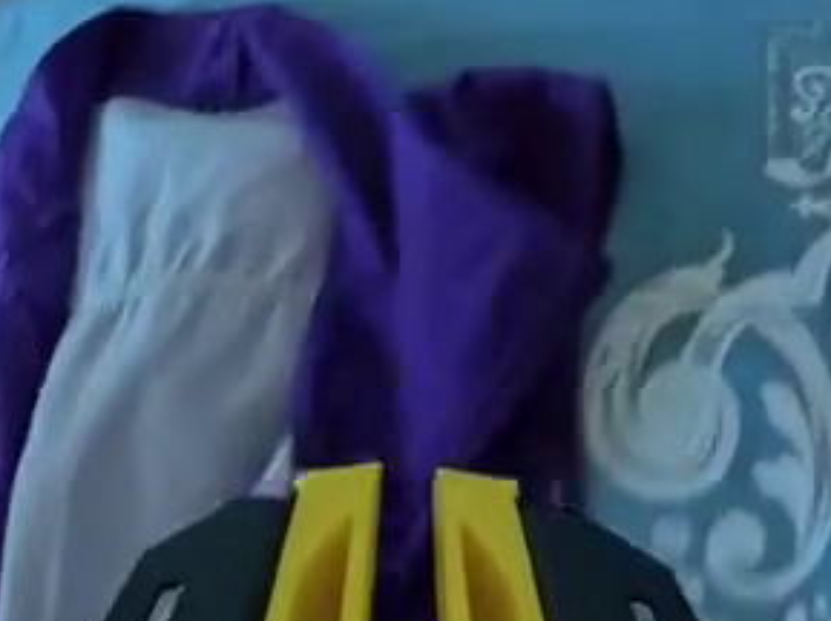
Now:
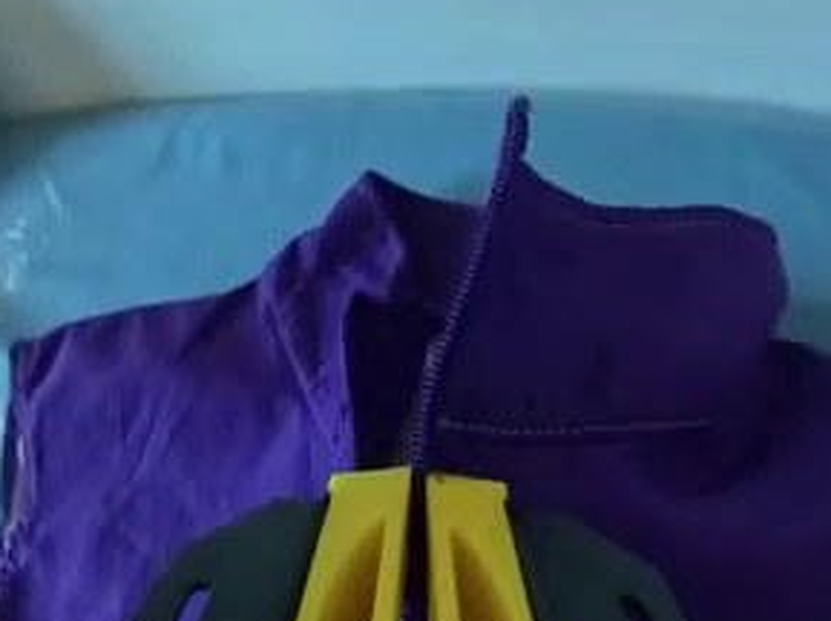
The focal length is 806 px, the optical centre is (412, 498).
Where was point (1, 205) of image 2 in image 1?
out of view
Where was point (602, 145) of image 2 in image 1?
out of view
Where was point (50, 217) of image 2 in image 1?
out of view
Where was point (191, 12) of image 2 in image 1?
out of view
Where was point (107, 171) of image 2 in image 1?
out of view
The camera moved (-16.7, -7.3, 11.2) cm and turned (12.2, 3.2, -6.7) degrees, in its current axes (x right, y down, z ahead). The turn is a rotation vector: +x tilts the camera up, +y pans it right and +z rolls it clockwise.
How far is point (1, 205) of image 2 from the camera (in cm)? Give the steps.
Same point in image 1: out of view, so can't triangulate
Depth ≈ 63.6 cm
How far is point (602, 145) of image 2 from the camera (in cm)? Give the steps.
Same point in image 1: out of view, so can't triangulate
Depth ≈ 45.8 cm
